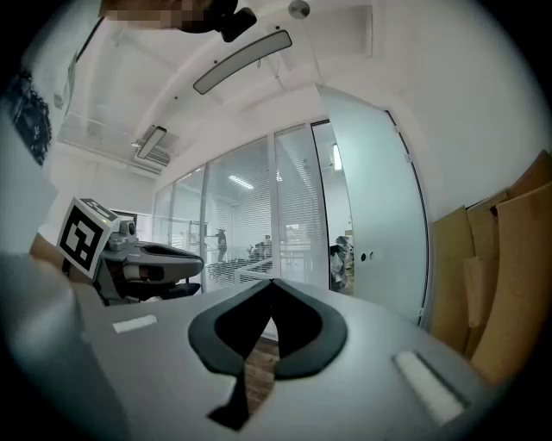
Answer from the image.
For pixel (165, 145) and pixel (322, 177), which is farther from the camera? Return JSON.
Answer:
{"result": "pixel (165, 145)"}
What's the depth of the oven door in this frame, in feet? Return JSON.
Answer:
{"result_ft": null}
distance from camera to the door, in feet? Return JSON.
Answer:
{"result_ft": 1.7}
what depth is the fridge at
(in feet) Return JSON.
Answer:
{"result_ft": null}
